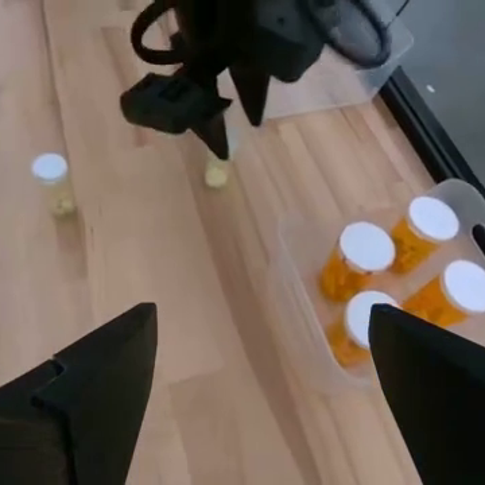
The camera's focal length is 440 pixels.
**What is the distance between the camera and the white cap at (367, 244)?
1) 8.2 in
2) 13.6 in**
2) 13.6 in

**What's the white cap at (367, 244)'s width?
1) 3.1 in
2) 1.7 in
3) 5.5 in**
2) 1.7 in

